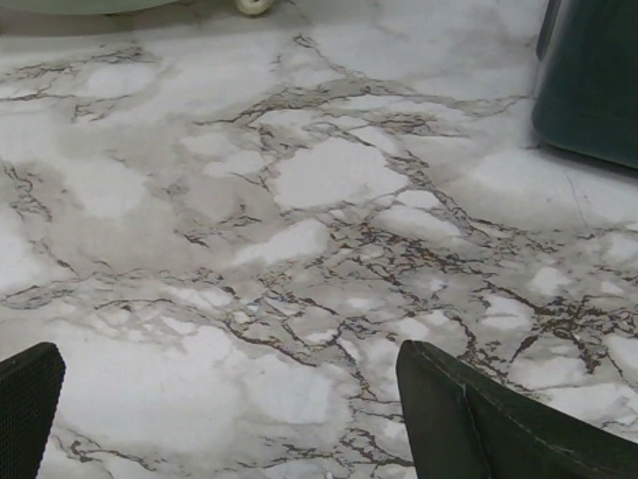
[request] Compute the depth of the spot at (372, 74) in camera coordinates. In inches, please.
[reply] Roughly 12.1 in.
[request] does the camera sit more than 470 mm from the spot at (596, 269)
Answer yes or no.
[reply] no
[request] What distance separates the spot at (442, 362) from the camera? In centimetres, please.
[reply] It's roughly 12.6 cm from the lens.
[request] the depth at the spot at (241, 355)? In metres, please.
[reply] Estimated at 0.214 m.
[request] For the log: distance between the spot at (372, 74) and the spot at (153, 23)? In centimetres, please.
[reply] I get 12.6 cm.
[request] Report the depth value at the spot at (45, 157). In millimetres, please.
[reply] I'd say 268 mm.
